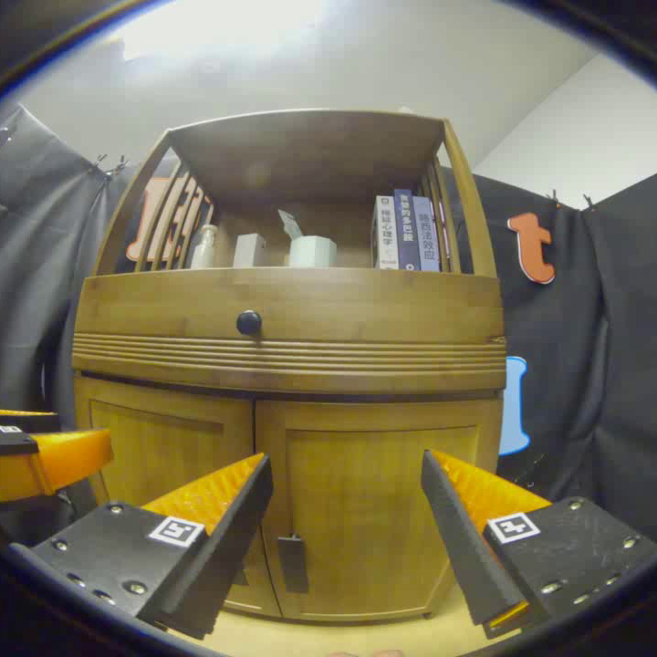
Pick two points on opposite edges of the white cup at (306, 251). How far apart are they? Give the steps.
Real size ~ 8.9 cm
Opposite edges: (289, 251), (336, 251)
Size in the image = 336 - 289 = 47 px
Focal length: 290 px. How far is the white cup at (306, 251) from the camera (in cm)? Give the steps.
Distance = focal length * real size / size in the image = 290 * 8.9 / 47 = 54.9 cm
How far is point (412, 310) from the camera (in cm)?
30.5
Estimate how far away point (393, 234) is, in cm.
63.1
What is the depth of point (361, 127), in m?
0.562
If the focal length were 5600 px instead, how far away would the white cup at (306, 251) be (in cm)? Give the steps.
Distance = focal length * real size / size in the image = 5600 * 8.9 / 47 = 1060.4 cm
